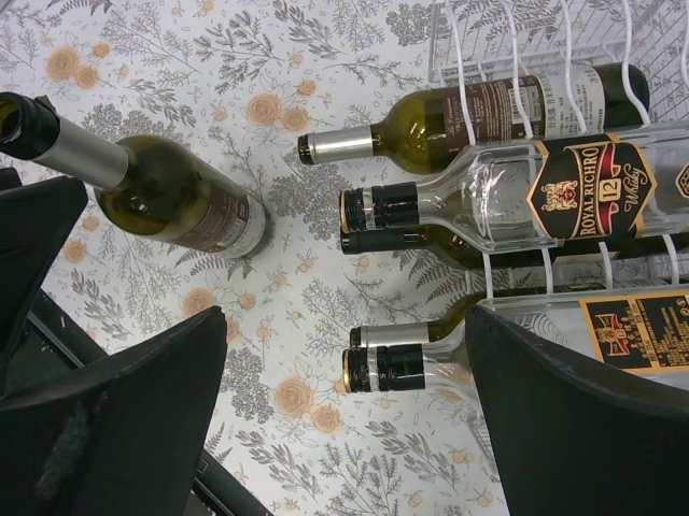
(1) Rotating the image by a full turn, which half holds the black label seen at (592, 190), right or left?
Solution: Right.
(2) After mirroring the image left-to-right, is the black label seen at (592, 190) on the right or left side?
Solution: Left.
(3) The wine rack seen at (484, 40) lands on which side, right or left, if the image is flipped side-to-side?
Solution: Left.
